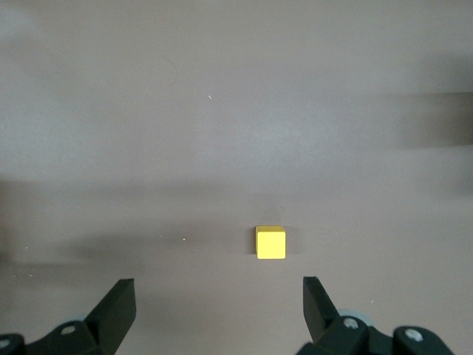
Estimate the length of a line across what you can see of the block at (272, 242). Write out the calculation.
True size: about 5.5 cm
Opposite edges: (255, 242), (286, 242)
Apparent size = 286 - 255 = 31 px
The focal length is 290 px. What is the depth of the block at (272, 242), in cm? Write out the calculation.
Distance from the camera = focal length * true size / apparent size = 290 * 5.5 / 31 = 51.5 cm
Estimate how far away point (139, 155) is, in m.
0.548
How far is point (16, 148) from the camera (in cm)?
54.6
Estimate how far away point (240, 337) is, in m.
0.574
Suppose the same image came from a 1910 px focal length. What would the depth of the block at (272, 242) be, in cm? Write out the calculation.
Distance from the camera = focal length * true size / apparent size = 1910 * 5.5 / 31 = 338.9 cm
